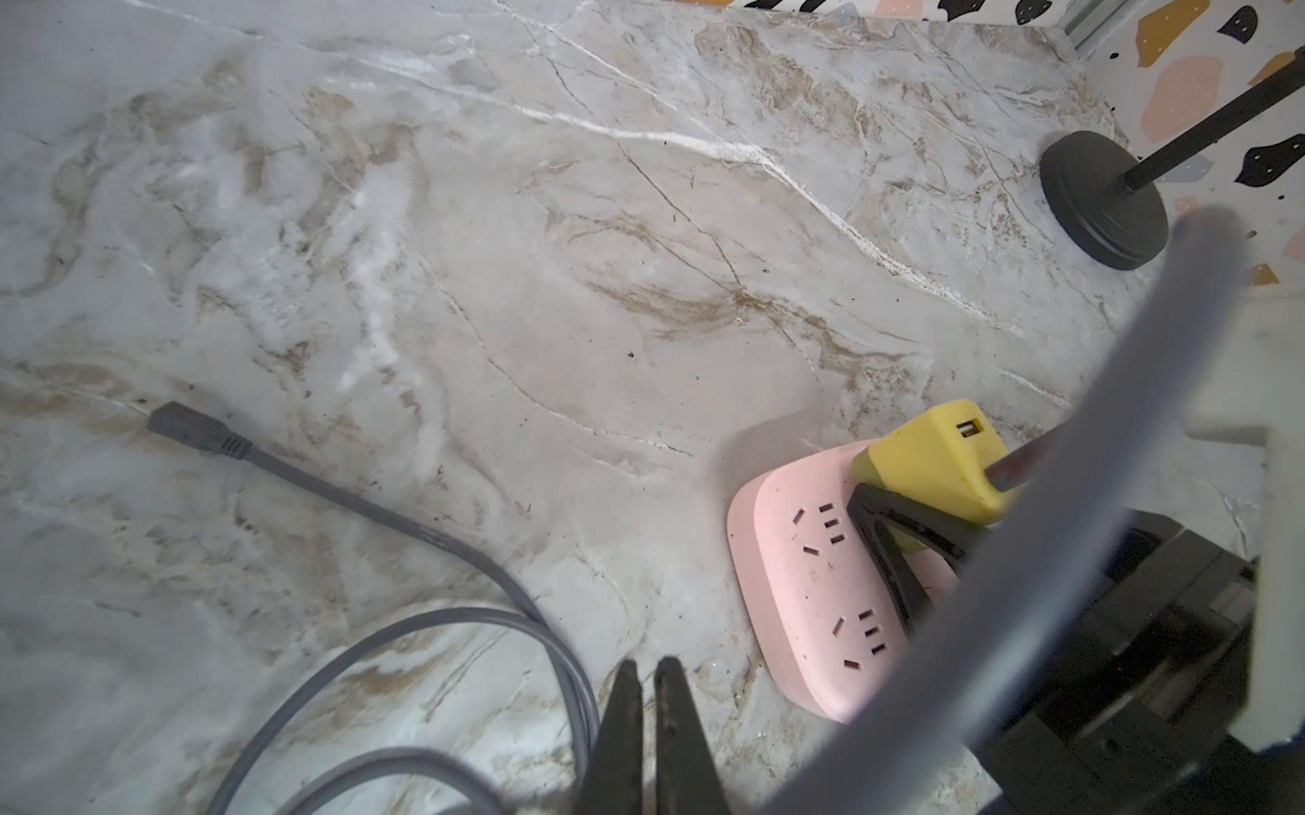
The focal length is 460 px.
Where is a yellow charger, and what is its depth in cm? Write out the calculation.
Location: (932, 459)
Opposite edges: (923, 504), (963, 399)
Size in the image = √((963 - 923)² + (504 - 399)²) = 112 px
Real size ≈ 3.9 cm
Depth = focal length × real size / size in the image = 460 × 3.9 / 112 = 16.0 cm
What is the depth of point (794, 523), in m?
0.190
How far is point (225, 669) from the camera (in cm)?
14.9
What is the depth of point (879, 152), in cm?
32.1
